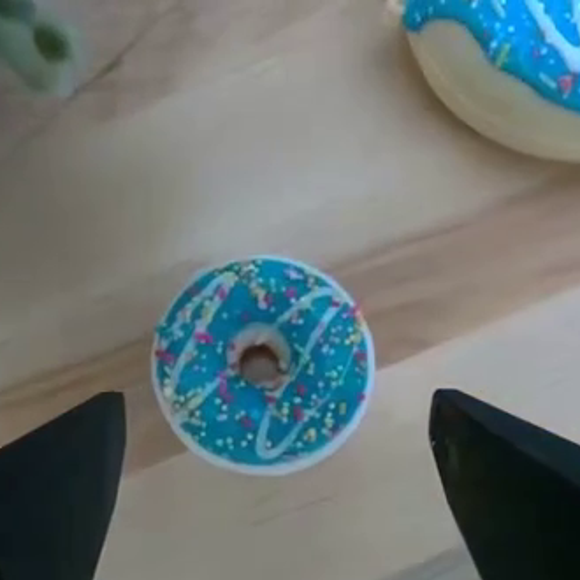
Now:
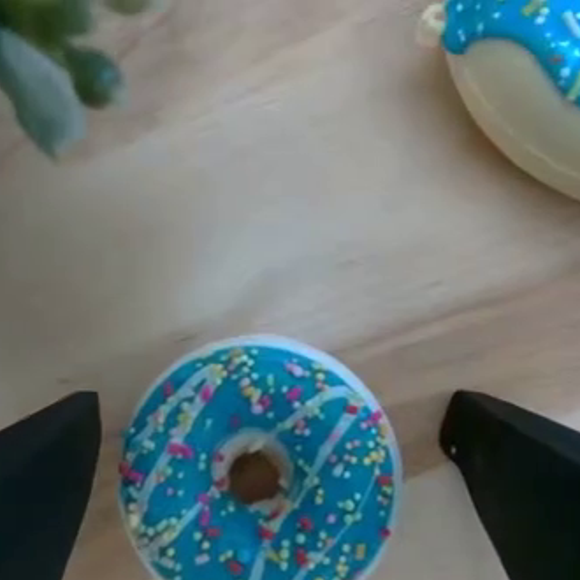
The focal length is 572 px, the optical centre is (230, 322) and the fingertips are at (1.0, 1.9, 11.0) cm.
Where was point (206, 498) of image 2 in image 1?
[223, 375]
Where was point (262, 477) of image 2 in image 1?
[266, 365]
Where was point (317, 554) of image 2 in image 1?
[310, 410]
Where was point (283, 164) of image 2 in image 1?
[276, 124]
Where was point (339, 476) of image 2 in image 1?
[326, 353]
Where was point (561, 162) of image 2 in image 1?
[494, 116]
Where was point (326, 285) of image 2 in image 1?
[312, 218]
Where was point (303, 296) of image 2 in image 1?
[294, 227]
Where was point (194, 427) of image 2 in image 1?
[213, 319]
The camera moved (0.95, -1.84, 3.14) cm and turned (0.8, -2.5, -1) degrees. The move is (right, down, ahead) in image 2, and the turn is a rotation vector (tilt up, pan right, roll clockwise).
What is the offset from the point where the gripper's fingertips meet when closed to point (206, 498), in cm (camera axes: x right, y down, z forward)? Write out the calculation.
In image 1: (223, 375)
Lens distortion: small
Without the rotation = (223, 375) rotated by (-0.8, 2.5, 1) degrees = (247, 383)
Parallax in y = 383 - 498 = -115 px
Pixels from centre = 383 - 322 = 61 px
Depth = (focal length · move down - pixels from centre · move ahead) / parallax = (572 · (-1.84) - 61 · 3.14) / (-115) = (-1052.48 - 191.54) / (-115) = -1244.02 / (-115) = 10.8 cm
Right of the camera = (x - centre x) · depth / focal length = (206 - 230) · 10.8 / 572 = -0.5 cm
Down from the camera = (y - centre y) · depth / focal length = (498 - 322) · 10.8 / 572 = 3.3 cm
From the fingertips = (right, down, depth) - fingertips = (-0.5, 3.3, 10.8) - (1.0, 1.9, 11.0) = (-1.5, 1.4, -0.2) cm
Between the fingers? maybe
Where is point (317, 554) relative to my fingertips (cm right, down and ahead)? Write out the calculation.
In image 1: (310, 410)
Lens distortion: small
Without the rotation = (310, 410) rotated by (-0.8, 2.5, 1) degrees = (334, 420)
Parallax in y = 420 - 554 = -134 px
Pixels from centre = 420 - 322 = 98 px
Depth = (focal length · move down - pixels from centre · move ahead) / parallax = (572 · (-1.84) - 98 · 3.14) / (-134) = (-1052.48 - 307.72) / (-134) = -1360.2 / (-134) = 10.2 cm
Right of the camera = (x - centre x) · depth / focal length = (317 - 230) · 10.2 / 572 = 1.6 cm
Down from the camera = (y - centre y) · depth / focal length = (554 - 322) · 10.2 / 572 = 4.1 cm
From the fingertips = (right, down, depth) - fingertips = (1.6, 4.1, 10.2) - (1.0, 1.9, 11.0) = (0.6, 2.2, -0.8) cm
Between the fingers? no
